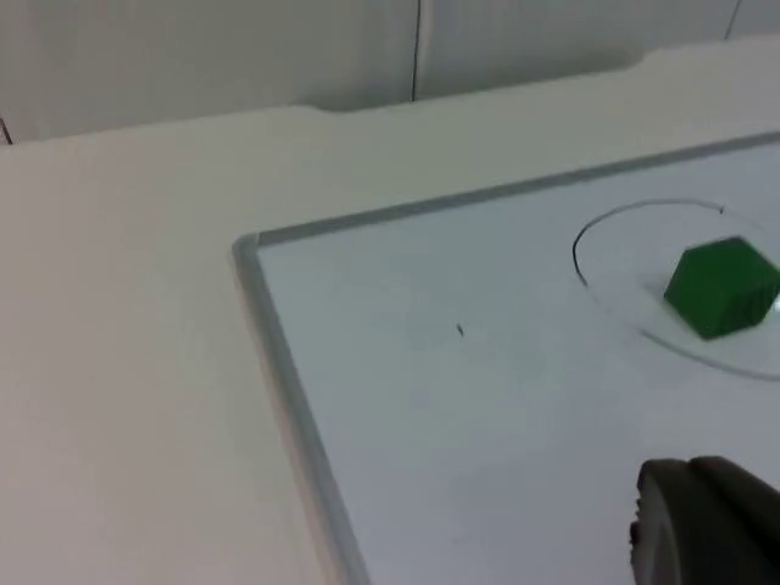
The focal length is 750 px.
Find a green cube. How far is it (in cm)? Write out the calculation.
Location: (724, 287)
Opposite edges: (687, 322), (757, 251)
Apparent size = sqrt((757 - 687)**2 + (322 - 251)**2) = 100 px
Real size ~ 6.7 cm
Depth = focal length * real size / apparent size = 750 * 6.7 / 100 = 50.2 cm
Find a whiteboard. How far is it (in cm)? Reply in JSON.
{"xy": [485, 362], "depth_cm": 51.2}
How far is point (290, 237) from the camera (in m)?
0.60
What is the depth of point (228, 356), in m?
0.51
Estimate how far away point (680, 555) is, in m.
0.09
